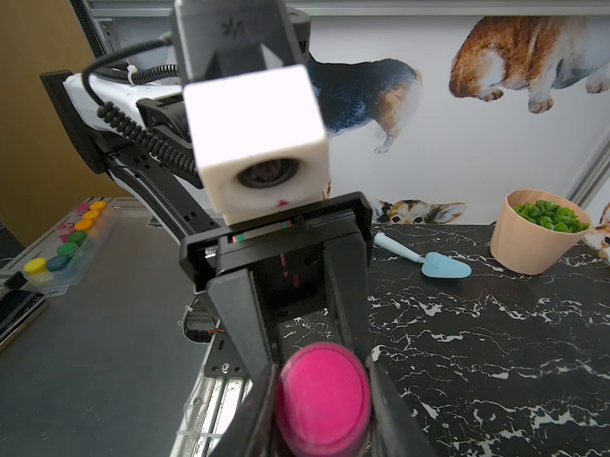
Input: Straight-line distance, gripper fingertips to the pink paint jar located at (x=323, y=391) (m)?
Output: 0.023
